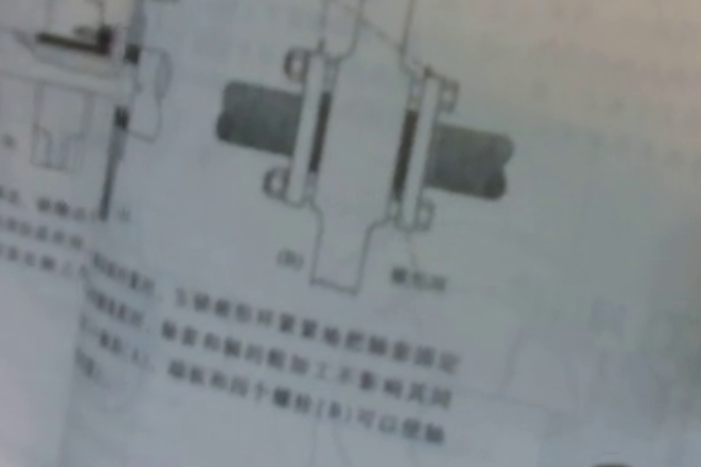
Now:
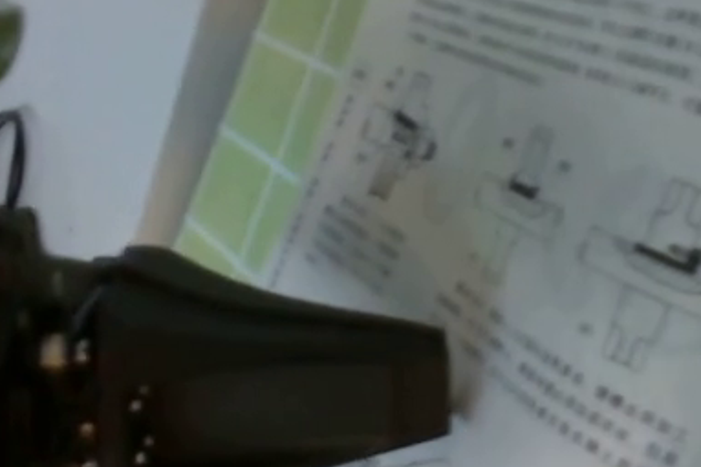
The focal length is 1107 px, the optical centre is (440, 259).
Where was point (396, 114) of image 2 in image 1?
out of view
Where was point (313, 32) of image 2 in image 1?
out of view
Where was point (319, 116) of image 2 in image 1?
out of view
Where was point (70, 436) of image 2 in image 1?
out of view
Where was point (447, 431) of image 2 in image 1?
out of view
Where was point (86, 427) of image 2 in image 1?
out of view
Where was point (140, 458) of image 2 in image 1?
out of view
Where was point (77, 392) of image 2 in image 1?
out of view
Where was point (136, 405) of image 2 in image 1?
out of view
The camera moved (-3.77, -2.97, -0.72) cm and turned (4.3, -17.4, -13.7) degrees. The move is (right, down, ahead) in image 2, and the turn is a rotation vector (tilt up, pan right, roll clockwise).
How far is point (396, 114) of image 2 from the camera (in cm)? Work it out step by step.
Same point in image 1: out of view, so can't triangulate
Depth by eye ≈ 30.9 cm
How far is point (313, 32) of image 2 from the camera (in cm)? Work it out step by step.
Same point in image 1: out of view, so can't triangulate
Depth by eye ≈ 39.9 cm
